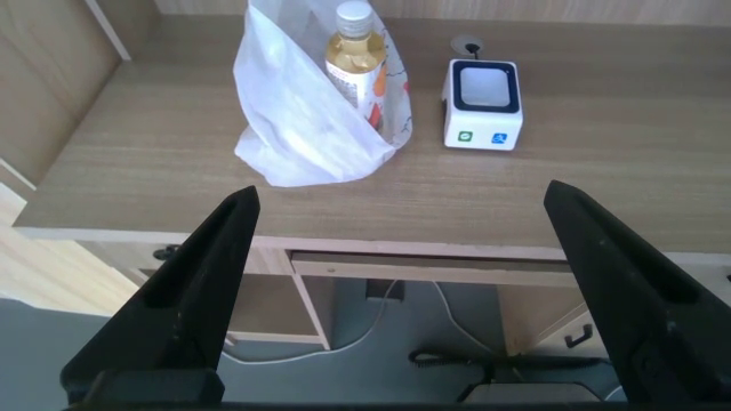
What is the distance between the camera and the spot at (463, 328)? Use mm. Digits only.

1113

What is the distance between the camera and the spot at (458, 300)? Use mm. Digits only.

1157

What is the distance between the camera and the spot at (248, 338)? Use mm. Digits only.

1074

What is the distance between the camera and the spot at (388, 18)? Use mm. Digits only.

712

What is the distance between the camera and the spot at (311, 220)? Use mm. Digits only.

463

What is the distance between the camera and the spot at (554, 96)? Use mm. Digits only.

594

